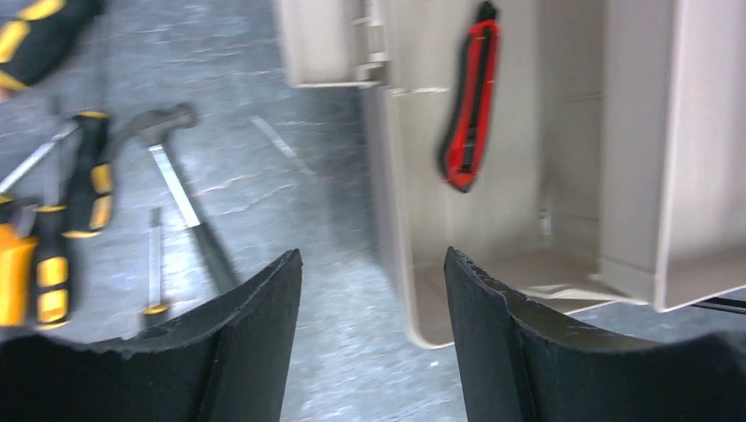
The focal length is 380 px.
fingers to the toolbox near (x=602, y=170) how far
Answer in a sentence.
From the end effector fingertips to the toolbox near (x=602, y=170) it is 18.5 centimetres.

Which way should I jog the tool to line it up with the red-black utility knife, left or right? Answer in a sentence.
For alignment with the red-black utility knife, the direction of travel is right.

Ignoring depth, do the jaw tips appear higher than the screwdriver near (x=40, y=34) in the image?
No.

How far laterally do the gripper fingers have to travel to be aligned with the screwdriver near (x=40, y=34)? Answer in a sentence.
Lining my fingers up with the screwdriver near (x=40, y=34) takes a sideways move of 20.5 centimetres to the left.

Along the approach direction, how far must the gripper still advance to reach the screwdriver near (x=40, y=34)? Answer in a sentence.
The forward distance from the fingertips along the gripper's axis to the screwdriver near (x=40, y=34) is 15.2 centimetres.

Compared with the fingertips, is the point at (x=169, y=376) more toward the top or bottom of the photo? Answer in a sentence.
The point at (x=169, y=376) is closer to the bottom edge than the fingertips.

